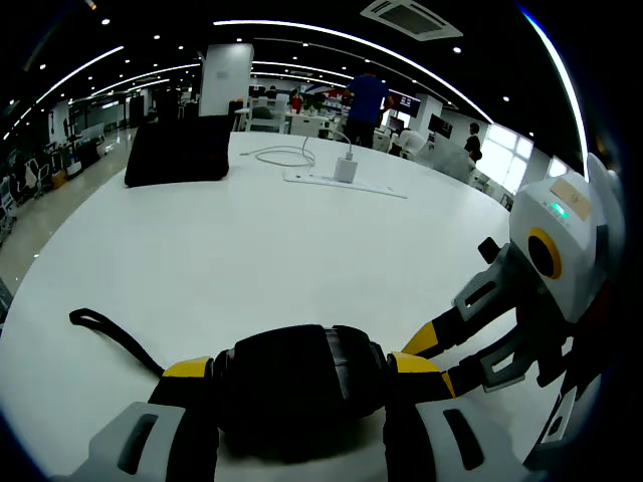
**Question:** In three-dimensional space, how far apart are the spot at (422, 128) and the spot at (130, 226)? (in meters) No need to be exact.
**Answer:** The distance is about 6.58 m.

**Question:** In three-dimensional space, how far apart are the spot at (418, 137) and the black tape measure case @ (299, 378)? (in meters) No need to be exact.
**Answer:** The distance is about 3.37 m.

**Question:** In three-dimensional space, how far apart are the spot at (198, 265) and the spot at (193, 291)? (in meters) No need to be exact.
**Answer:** The distance is about 0.03 m.

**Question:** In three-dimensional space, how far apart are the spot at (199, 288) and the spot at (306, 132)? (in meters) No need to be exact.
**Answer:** The distance is about 3.27 m.

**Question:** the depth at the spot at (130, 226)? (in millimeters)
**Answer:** 225 mm from the camera.

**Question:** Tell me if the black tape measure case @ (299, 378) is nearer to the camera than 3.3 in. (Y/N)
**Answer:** Y.

